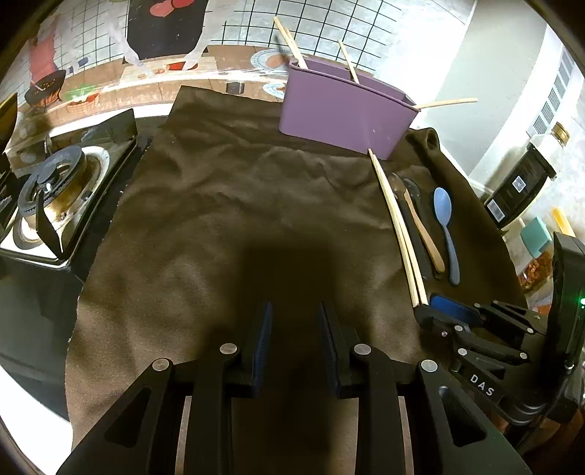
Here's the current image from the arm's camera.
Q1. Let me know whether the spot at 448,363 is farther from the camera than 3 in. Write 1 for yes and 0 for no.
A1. 1

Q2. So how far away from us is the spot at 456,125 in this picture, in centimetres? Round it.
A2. Roughly 29 cm.

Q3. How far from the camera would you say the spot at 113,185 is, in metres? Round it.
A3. Roughly 0.18 m.

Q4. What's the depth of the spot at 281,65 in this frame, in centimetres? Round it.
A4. Roughly 30 cm.

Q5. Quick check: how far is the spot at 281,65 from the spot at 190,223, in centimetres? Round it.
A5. Roughly 33 cm.

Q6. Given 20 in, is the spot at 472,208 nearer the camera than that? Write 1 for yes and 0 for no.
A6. 1

